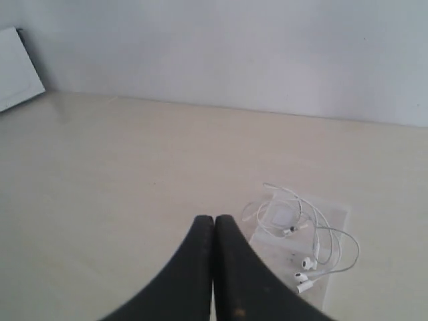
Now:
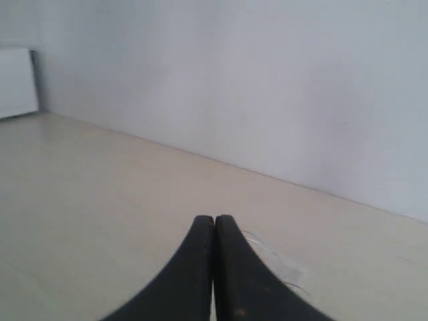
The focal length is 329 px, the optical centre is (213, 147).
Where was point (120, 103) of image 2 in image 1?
[121, 67]
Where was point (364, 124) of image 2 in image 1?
[389, 35]
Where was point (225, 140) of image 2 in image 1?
[236, 84]
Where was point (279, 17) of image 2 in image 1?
out of view
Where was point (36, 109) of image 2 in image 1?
[44, 90]
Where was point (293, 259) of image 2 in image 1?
[329, 198]
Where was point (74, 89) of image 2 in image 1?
[73, 61]
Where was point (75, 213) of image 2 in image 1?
[99, 189]
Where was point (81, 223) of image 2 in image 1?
[107, 198]
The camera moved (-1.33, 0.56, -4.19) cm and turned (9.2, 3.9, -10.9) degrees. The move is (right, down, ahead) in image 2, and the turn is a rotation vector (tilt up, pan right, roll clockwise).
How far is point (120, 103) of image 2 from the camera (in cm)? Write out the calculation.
Match in image 1: (121, 67)
Lens distortion: small
With the camera's turn undone = (121, 67) rotated by (-9.2, -3.9, 10.9) degrees = (111, 102)
Disparity in x = 111 - 120 = -9 px, too small to triangulate
Estimated depth ~ 107.2 cm
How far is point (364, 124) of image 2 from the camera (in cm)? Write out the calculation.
Match in image 1: (389, 35)
Lens distortion: small
With the camera's turn undone = (389, 35) rotated by (-9.2, -3.9, 10.9) degrees = (368, 124)
Disparity in x = 368 - 364 = 4 px, too small to triangulate
Estimated depth ~ 64.9 cm
